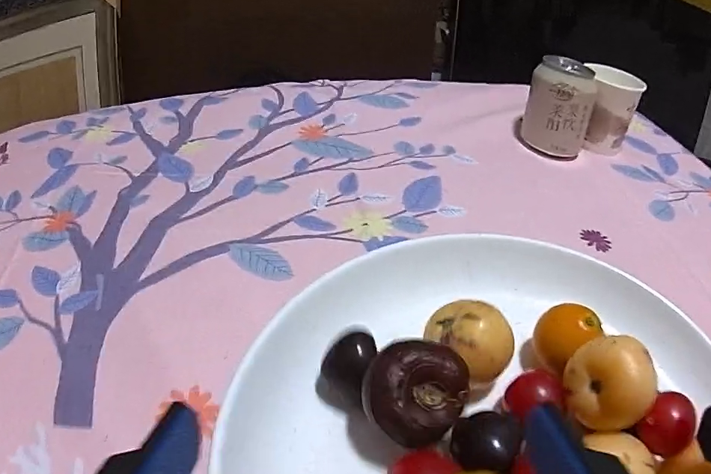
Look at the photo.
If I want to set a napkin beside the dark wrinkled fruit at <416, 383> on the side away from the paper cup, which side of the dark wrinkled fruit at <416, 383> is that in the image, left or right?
left
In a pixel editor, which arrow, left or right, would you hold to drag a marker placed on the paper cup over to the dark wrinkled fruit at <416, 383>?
left
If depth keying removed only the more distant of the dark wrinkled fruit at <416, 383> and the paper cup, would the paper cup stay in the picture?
no
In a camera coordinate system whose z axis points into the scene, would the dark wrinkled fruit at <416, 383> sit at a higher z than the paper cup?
no
